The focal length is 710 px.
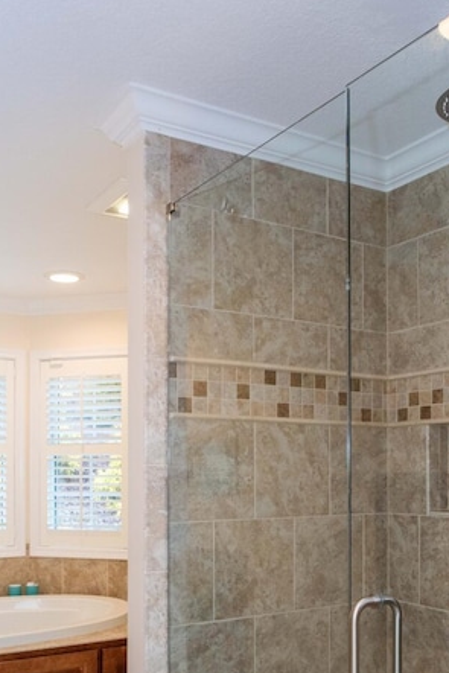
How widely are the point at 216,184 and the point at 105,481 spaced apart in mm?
2730

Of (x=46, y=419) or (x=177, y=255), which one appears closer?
(x=177, y=255)

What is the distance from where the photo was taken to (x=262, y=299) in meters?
2.30

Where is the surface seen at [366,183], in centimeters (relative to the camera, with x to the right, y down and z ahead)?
(45, -47, 244)

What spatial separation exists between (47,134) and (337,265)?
1.10 metres

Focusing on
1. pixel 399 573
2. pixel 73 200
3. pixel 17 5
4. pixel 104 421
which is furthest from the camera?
pixel 104 421

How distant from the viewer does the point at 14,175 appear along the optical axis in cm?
293

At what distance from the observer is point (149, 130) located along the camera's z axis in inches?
94.1

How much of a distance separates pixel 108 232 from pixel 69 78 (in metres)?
1.32

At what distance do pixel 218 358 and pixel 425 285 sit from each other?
0.73m

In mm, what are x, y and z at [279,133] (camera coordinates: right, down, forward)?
(178, -648, 2537)

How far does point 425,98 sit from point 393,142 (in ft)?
0.70

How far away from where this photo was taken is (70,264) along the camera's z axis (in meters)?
4.06

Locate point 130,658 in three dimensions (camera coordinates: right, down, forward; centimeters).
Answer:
(-30, 103, 212)

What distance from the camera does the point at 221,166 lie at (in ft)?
8.26

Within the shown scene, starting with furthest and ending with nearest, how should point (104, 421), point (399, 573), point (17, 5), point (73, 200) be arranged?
point (104, 421)
point (73, 200)
point (399, 573)
point (17, 5)

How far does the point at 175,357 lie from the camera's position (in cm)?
225

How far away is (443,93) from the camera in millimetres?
2175

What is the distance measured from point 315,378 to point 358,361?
0.52 ft

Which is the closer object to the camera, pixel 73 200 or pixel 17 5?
pixel 17 5

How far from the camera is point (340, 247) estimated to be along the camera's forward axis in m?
2.30

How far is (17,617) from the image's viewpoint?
4.17 meters
